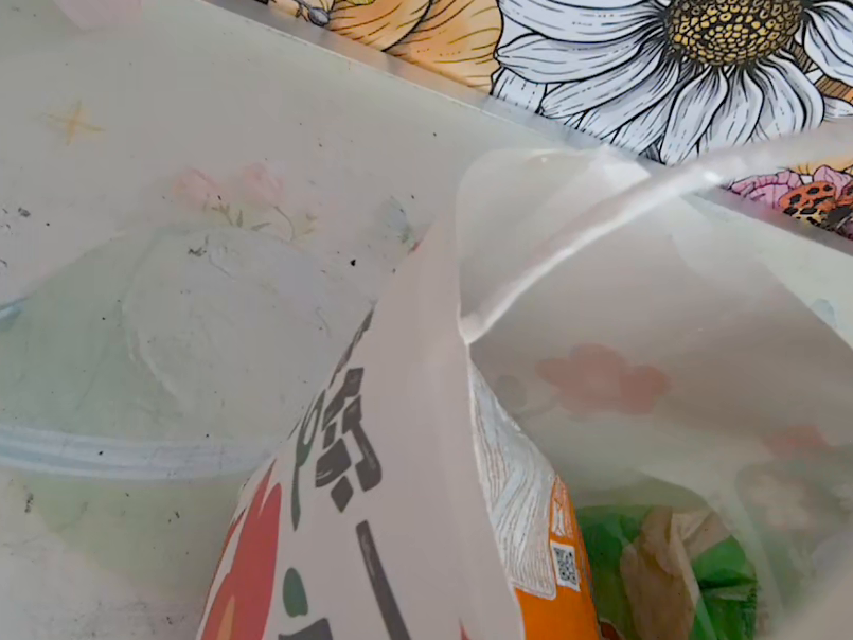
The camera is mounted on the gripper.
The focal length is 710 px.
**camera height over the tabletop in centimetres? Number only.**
36.7

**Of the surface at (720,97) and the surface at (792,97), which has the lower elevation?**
surface at (720,97)

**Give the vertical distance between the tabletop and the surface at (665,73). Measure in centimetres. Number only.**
6.3

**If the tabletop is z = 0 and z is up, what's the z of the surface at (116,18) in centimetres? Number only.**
0.0

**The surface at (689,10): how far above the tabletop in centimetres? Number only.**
11.5

